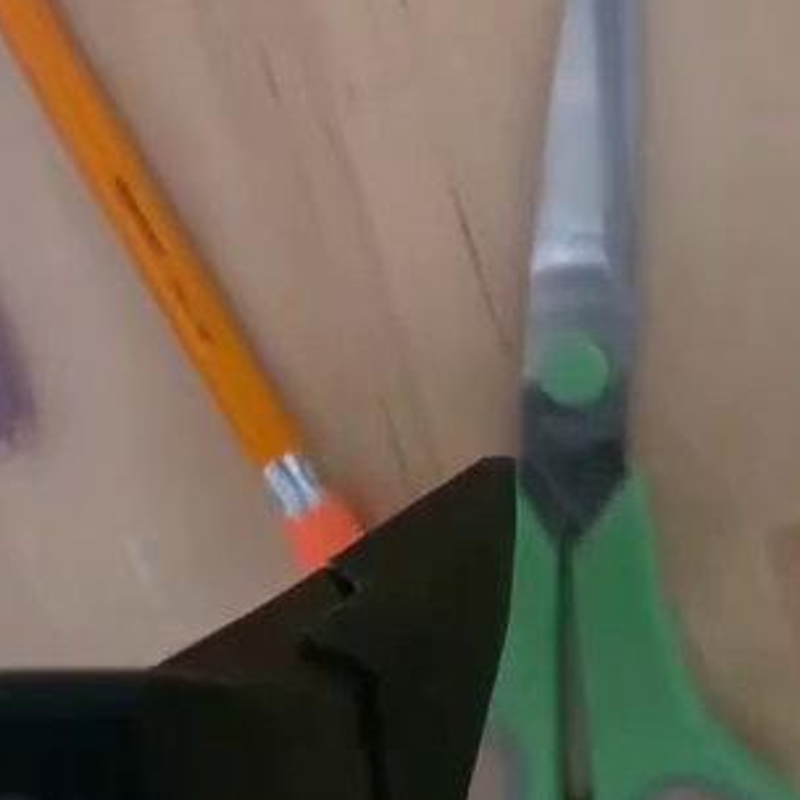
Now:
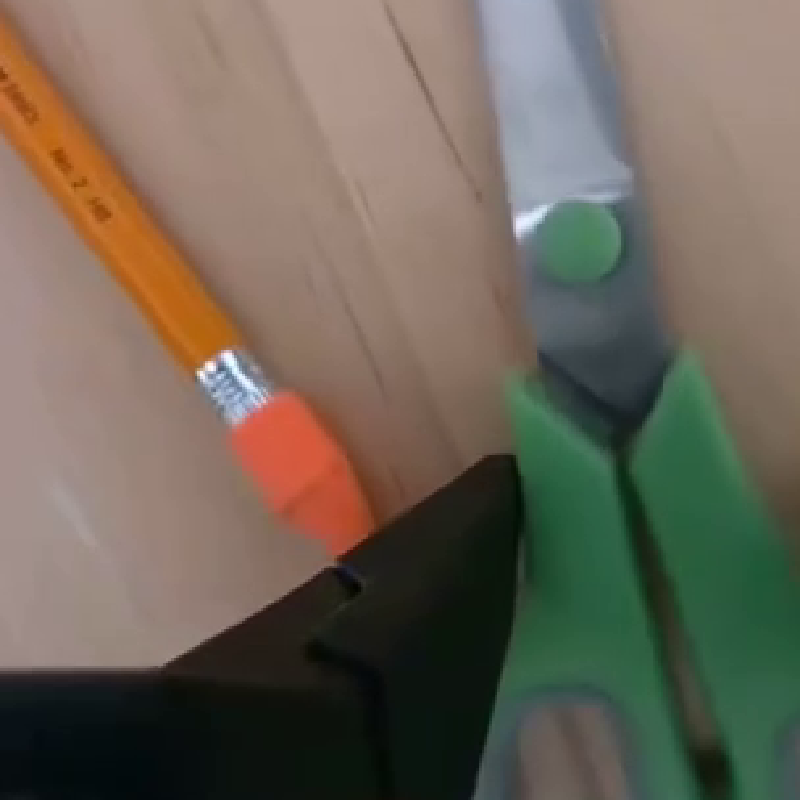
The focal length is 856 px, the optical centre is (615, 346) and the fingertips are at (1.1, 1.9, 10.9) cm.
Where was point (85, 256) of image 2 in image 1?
[183, 363]
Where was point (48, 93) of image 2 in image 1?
[175, 234]
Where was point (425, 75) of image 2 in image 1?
[476, 248]
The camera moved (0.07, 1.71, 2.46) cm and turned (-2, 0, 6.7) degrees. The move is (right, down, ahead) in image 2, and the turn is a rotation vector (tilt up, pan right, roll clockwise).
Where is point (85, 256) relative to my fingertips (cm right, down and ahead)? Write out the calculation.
In image 1: (183, 363)
Lens distortion: small
Without the rotation = (183, 363) rotated by (2, 0, -6.7) degrees = (187, 383)
Shift in y = 383 - 256 = 127 px
Pixels from centre = 383 - 346 = 37 px
Depth = (focal length * move down - pixels from centre * move ahead) / shift = (856 * 1.71 - 37 * 2.46) / 127 = (1463.76 - 91.02) / 127 = 1372.74 / 127 = 10.8 cm
Right of the camera = (x - centre x) * depth / focal length = (85 - 615) * 10.8 / 856 = -6.7 cm
Down from the camera = (y - centre y) * depth / focal length = (256 - 346) * 10.8 / 856 = -1.1 cm
Offset = (right, down, depth) - fingertips = (-6.7, -1.1, 10.8) - (1.1, 1.9, 10.9) = (-7.8, -3.0, -0.1) cm
Between the fingers? no
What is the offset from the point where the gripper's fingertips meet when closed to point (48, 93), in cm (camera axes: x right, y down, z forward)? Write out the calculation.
In image 1: (175, 234)
Lens distortion: small
Without the rotation = (175, 234) rotated by (2, 0, -6.7) degrees = (161, 256)
Shift in y = 256 - 93 = 163 px
Pixels from centre = 256 - 346 = -90 px
Depth = (focal length * move down - pixels from centre * move ahead) / shift = (856 * 1.71 - (-90) * 2.46) / 163 = (1463.76 - (-221.4)) / 163 = 1685.16 / 163 = 10.3 cm
Right of the camera = (x - centre x) * depth / focal length = (48 - 615) * 10.3 / 856 = -6.8 cm
Down from the camera = (y - centre y) * depth / focal length = (93 - 346) * 10.3 / 856 = -3.0 cm
Offset = (right, down, depth) - fingertips = (-6.8, -3.0, 10.3) - (1.1, 1.9, 10.9) = (-7.9, -4.9, -0.6) cm
Between the fingers? no
